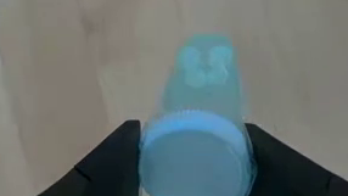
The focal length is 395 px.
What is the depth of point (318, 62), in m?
0.17
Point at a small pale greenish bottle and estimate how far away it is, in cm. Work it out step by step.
Location: (196, 134)
Opposite edges: (145, 125), (243, 125)
Size in pixels = 243 - 145 = 98 px
Physical size ≈ 2.2 cm
Depth = focal length * physical size / size in pixels = 395 * 2.2 / 98 = 8.9 cm
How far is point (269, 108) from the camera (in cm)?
17.9
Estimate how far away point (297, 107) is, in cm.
17.7
